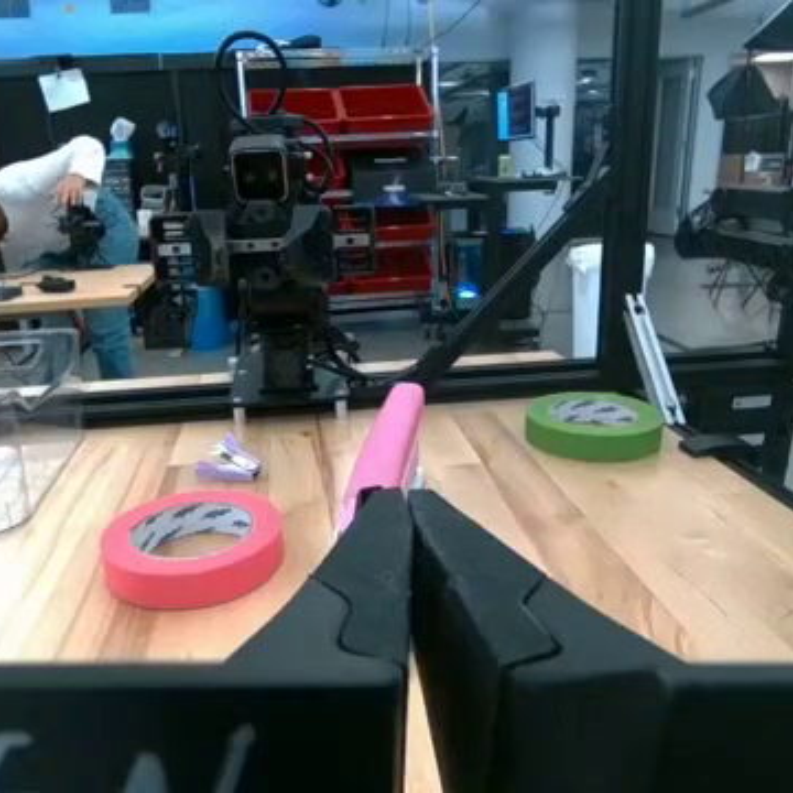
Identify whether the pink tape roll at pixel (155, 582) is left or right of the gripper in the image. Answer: left
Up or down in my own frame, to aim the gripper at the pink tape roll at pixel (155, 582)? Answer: down
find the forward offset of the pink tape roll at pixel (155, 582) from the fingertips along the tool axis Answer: about 27.1 centimetres
